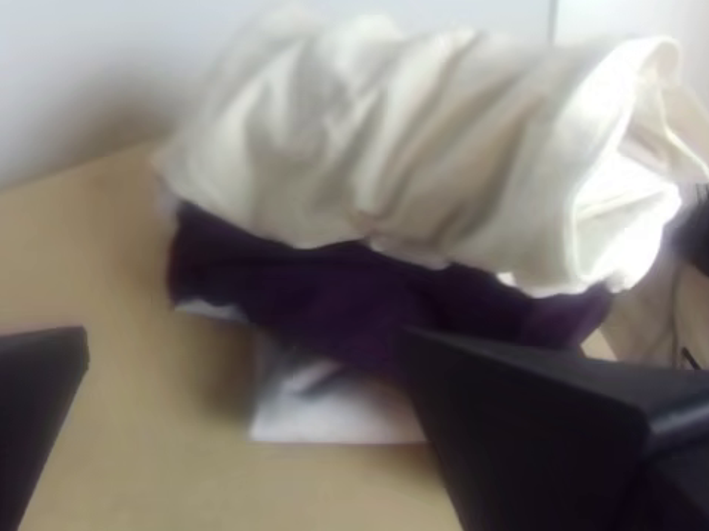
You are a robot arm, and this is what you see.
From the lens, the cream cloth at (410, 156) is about 19.6 cm away.
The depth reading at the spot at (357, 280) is 23.1 cm.
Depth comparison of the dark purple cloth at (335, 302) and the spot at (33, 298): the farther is the spot at (33, 298).
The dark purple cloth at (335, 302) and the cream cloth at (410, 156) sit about 7.2 cm from each other.
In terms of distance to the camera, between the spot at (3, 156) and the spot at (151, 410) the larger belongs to the spot at (3, 156).
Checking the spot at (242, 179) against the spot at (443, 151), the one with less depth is the spot at (443, 151).
